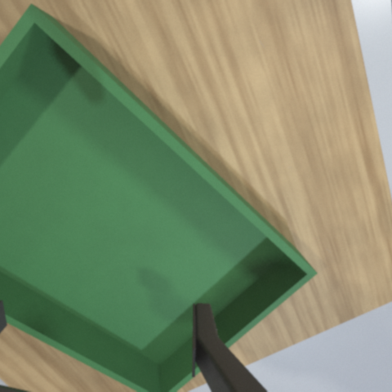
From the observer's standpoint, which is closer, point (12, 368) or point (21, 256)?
point (21, 256)

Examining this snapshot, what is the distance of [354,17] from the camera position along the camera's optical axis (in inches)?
7.57

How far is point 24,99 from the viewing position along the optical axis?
0.180 m

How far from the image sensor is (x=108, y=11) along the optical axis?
17.2cm

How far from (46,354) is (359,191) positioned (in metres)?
0.290

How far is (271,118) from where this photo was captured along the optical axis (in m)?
0.208

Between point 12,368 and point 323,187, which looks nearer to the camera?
point 323,187

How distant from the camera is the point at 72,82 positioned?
18.0cm

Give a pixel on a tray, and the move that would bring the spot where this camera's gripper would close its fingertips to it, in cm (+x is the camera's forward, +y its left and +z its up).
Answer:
(93,216), offset (8.1, 3.0, 3.7)

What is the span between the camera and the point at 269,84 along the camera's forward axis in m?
0.200

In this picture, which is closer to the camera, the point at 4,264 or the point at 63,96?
the point at 63,96

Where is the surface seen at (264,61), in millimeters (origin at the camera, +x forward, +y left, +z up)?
(194, -44, 86)

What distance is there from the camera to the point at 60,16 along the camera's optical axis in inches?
6.69

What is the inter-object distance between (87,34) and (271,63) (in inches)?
4.48

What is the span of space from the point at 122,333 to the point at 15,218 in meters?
0.127

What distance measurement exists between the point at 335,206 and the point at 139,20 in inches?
7.58

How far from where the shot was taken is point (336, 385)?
32.5 cm

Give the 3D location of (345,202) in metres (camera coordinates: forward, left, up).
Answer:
(0.241, -0.117, -0.006)
